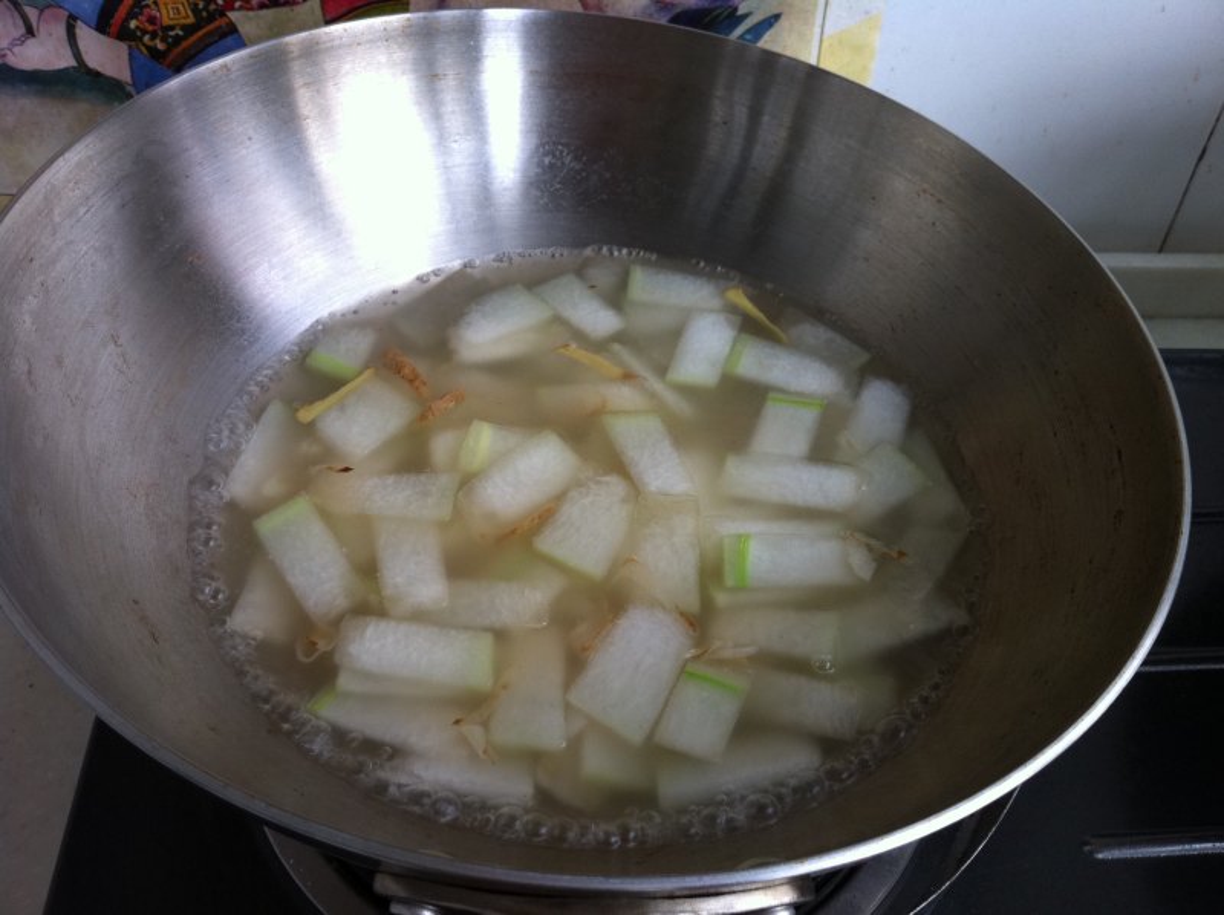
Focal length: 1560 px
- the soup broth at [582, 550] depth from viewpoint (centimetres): 47.0
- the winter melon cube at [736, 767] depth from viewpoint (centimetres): 43.3
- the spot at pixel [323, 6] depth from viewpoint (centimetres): 50.5
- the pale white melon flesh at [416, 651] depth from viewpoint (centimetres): 44.8
